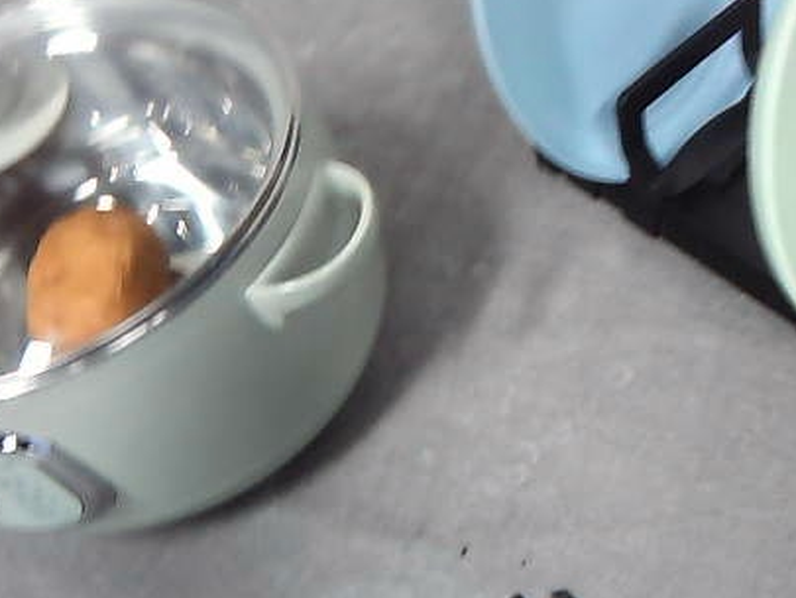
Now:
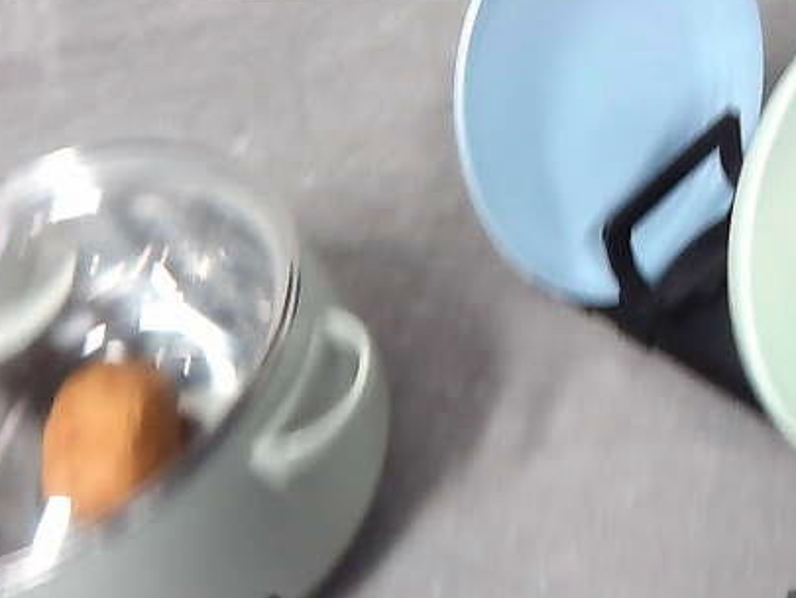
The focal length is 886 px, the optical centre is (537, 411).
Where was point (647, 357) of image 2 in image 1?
[651, 246]
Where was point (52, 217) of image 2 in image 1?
[43, 52]
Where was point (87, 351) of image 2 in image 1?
[77, 198]
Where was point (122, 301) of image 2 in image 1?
[116, 154]
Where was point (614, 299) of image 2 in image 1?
[623, 178]
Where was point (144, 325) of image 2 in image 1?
[137, 176]
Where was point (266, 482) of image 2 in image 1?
[260, 320]
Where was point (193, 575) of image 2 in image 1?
[182, 415]
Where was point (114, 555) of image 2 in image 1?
[103, 383]
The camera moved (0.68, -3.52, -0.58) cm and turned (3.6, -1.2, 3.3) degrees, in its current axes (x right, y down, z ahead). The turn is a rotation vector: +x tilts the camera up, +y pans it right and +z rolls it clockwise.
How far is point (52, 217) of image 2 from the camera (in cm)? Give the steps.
Match in image 1: (43, 52)
Lens distortion: small
Without the rotation = (43, 52) rotated by (-3.6, 1.2, -3.3) degrees = (60, 146)
Parallax in y = 146 - 217 = -71 px
Pixels from centre = 146 - 411 = -265 px
Depth = (focal length * move down - pixels from centre * move ahead) / parallax = (886 * (-3.52) - (-265) * (-0.58)) / (-71) = (-3118.72 - 153.7) / (-71) = -3272.42 / (-71) = 46.1 cm
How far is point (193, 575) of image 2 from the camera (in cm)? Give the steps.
Match in image 1: (182, 415)
Lens distortion: small
Without the rotation = (182, 415) rotated by (-3.6, 1.2, -3.3) degrees = (205, 490)
Parallax in y = 490 - 575 = -85 px
Pixels from centre = 490 - 411 = 79 px
Depth = (focal length * move down - pixels from centre * move ahead) / parallax = (886 * (-3.52) - 79 * (-0.58)) / (-85) = (-3118.72 - (-45.82)) / (-85) = -3072.9 / (-85) = 36.2 cm
